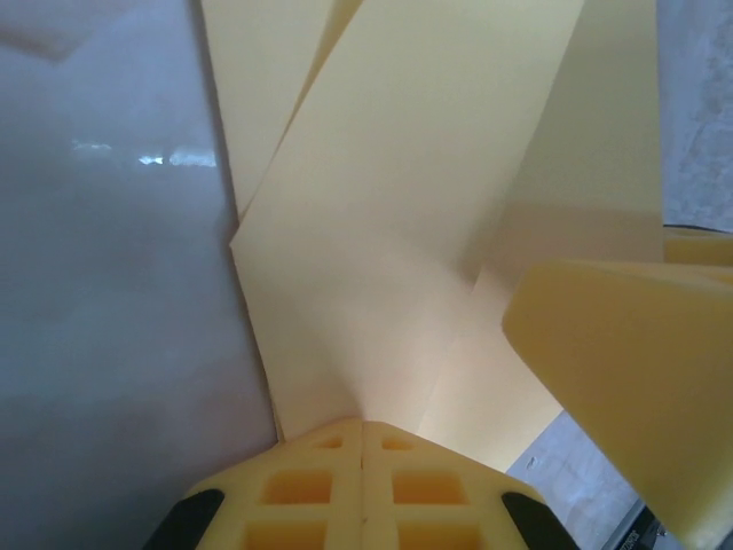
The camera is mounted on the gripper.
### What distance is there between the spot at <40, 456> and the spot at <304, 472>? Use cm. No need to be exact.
4 centimeters

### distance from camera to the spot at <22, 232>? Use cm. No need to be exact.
5 centimeters

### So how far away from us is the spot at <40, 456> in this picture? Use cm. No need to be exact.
6 centimeters

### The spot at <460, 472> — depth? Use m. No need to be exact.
0.07 meters

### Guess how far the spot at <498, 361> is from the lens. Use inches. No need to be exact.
5 inches

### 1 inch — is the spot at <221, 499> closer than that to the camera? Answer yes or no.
no

